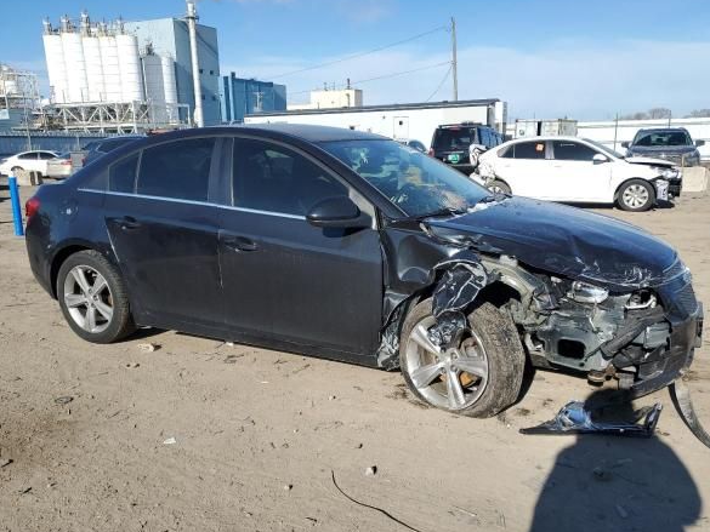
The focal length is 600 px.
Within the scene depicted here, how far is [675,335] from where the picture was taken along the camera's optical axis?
11.3 feet

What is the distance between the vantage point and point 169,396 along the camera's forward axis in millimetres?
4125

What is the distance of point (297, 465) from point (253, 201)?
1849 mm

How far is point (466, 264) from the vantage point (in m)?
3.50

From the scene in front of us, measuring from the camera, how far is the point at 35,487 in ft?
10.1

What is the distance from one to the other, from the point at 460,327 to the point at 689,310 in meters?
1.36

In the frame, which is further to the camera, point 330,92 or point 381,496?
point 330,92

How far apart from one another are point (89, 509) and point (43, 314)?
3.74 meters

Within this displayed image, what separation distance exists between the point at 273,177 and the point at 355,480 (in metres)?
2.14

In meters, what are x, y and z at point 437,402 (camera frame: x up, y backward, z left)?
(-0.86, -3.74, -0.52)

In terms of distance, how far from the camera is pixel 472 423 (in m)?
3.60

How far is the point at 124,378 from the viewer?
175 inches

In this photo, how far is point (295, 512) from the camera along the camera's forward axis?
2.84 metres

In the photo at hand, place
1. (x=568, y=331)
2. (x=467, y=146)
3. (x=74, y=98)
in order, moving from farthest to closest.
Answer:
(x=74, y=98) > (x=467, y=146) > (x=568, y=331)

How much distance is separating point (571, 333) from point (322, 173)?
1.87 m

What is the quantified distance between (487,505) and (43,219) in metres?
4.31

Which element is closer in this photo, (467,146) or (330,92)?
(467,146)

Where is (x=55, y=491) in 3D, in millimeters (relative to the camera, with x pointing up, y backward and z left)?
(-1142, -3040, 1515)

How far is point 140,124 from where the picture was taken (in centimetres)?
5470

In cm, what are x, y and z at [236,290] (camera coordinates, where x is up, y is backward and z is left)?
(-17, -423, 83)

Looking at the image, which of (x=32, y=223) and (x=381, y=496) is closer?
(x=381, y=496)

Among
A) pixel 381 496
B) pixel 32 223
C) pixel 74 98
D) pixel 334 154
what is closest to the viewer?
pixel 381 496

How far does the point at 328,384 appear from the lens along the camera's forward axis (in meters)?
4.22
